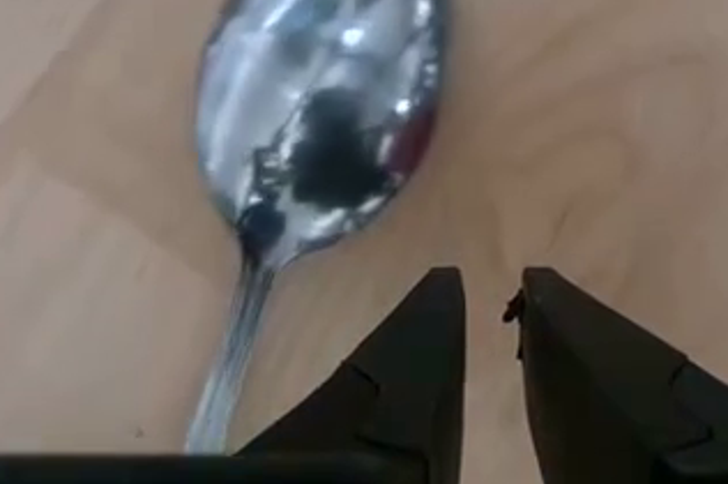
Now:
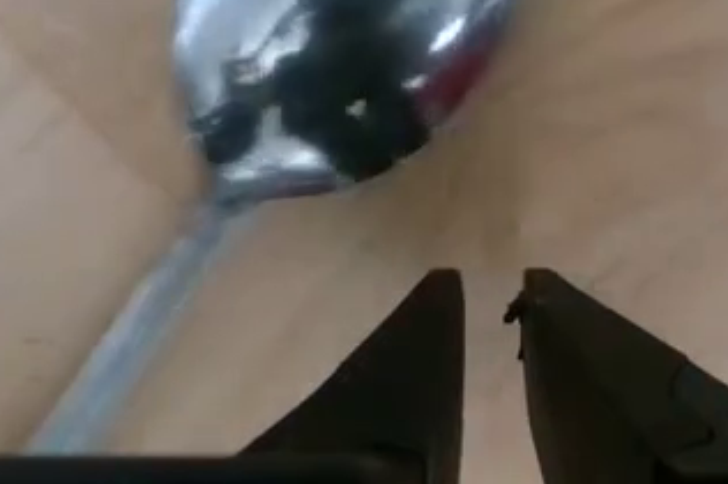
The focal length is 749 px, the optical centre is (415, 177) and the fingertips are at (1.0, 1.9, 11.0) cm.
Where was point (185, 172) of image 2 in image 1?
[233, 263]
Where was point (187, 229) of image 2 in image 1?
[238, 300]
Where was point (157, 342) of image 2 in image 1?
[234, 400]
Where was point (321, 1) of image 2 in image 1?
[304, 105]
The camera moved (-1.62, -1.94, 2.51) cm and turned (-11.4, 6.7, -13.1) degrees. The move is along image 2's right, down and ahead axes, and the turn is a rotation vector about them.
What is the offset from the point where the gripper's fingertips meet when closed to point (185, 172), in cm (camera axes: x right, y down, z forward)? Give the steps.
Same point in image 1: (233, 263)
Lens distortion: small
With the camera's turn undone = (233, 263) rotated by (11.4, -6.7, 13.1) degrees = (139, 59)
Parallax in y = 59 − 172 = -113 px
Pixels from centre = 59 − 177 = -118 px
Depth = (focal length × move down − pixels from centre × move ahead) ÷ parallax = (749 × (-1.94) − (-118) × 2.51) ÷ (-113) = (-1453.06 − (-296.18)) ÷ (-113) = -1156.88 ÷ (-113) = 10.2 cm
Right of the camera = (x − centre x) × depth ÷ focal length = (185 − 415) × 10.2 ÷ 749 = -3.1 cm
Down from the camera = (y − centre y) × depth ÷ focal length = (172 − 177) × 10.2 ÷ 749 = -0.1 cm
From the fingertips = (right, down, depth) − fingertips = (-3.1, -0.1, 10.2) − (1.0, 1.9, 11.0) = (-4.1, -2.0, -0.8) cm
Is that point where the fingertips would close? no
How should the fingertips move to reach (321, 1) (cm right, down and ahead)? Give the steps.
Same point in image 1: (304, 105)
Lens distortion: small
With the camera's turn undone = (304, 105) rotated by (11.4, -6.7, 13.1) degrees = (245, -89)
Parallax in y = -89 − 1 = -90 px
Pixels from centre = -89 − 177 = -266 px
Depth = (focal length × move down − pixels from centre × move ahead) ÷ parallax = (749 × (-1.94) − (-266) × 2.51) ÷ (-90) = (-1453.06 − (-667.66)) ÷ (-90) = -785.4 ÷ (-90) = 8.7 cm
Right of the camera = (x − centre x) × depth ÷ focal length = (321 − 415) × 8.7 ÷ 749 = -1.1 cm
Down from the camera = (y − centre y) × depth ÷ focal length = (1 − 177) × 8.7 ÷ 749 = -2.0 cm
From the fingertips = (right, down, depth) − fingertips = (-1.1, -2.0, 8.7) − (1.0, 1.9, 11.0) = (-2.1, -3.9, -2.3) cm
Is that point where the fingertips would close? no
